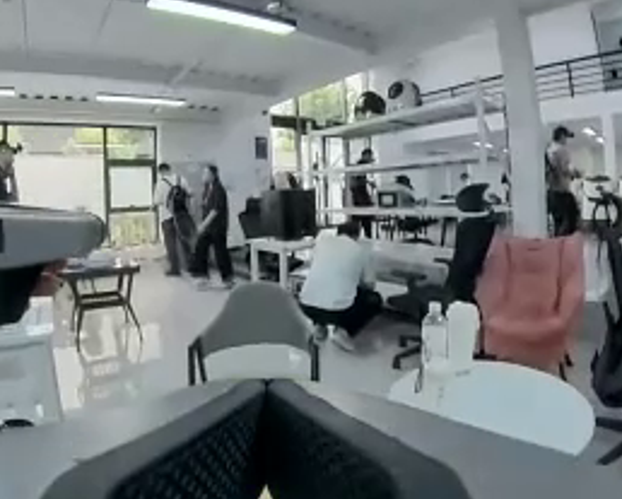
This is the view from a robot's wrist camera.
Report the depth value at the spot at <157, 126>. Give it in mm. Around 5138 mm
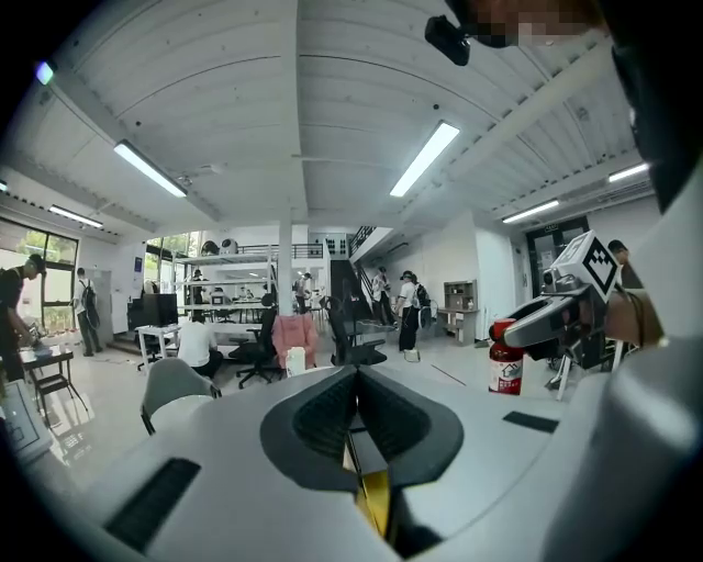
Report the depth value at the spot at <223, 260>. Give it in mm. Around 2564 mm
